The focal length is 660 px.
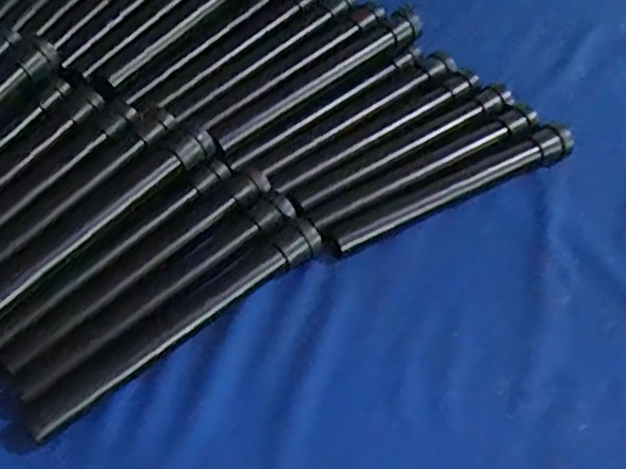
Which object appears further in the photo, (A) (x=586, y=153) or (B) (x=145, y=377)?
(A) (x=586, y=153)

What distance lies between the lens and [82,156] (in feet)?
1.78

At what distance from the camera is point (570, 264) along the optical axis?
0.54 metres

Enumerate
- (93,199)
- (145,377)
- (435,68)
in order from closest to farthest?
(145,377)
(93,199)
(435,68)

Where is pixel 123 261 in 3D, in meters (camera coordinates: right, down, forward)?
(-0.146, 0.021, 0.510)

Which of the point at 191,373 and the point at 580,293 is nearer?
the point at 191,373

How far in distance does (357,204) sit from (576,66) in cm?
32.6

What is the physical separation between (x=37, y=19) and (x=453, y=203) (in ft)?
1.39

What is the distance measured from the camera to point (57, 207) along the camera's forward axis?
1.683ft

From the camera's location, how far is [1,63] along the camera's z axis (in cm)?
57.0

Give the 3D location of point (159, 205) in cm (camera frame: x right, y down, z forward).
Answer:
(-12.5, -2.3, 53.7)

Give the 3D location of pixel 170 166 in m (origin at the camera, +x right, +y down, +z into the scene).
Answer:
(-0.116, -0.056, 0.542)

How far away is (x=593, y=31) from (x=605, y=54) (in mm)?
42

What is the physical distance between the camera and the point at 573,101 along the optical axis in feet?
2.21

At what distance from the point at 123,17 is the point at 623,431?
1.828ft

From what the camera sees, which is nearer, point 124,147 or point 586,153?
point 124,147

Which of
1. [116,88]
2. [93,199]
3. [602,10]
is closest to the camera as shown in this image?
[93,199]

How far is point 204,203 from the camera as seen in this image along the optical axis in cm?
55.0

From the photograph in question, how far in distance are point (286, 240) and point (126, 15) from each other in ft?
0.97

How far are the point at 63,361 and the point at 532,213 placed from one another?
0.39 meters

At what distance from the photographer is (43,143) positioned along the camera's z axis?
1.815 feet

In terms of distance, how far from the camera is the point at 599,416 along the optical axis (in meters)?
0.45

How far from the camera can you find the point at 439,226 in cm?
56.1
